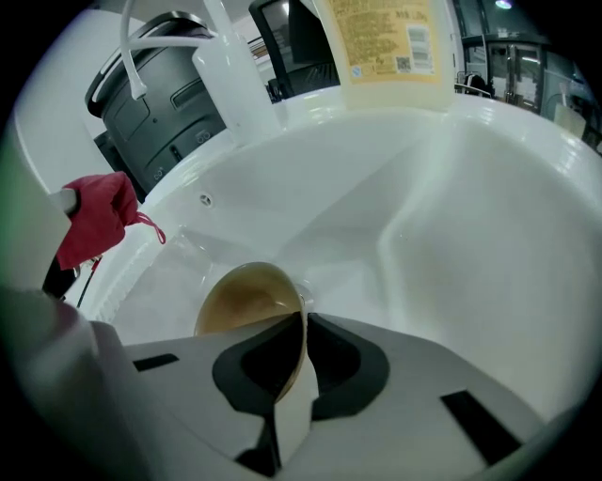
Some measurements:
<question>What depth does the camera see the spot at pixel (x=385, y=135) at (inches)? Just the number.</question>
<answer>3.4</answer>
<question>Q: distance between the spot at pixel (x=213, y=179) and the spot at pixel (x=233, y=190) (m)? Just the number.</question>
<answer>0.029</answer>
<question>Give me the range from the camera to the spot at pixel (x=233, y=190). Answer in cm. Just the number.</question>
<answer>14.9</answer>
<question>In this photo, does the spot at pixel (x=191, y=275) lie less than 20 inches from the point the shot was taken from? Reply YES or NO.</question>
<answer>YES</answer>
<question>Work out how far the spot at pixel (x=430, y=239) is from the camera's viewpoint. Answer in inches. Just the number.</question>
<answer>4.3</answer>
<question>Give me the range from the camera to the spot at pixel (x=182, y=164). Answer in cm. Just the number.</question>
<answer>21.7</answer>
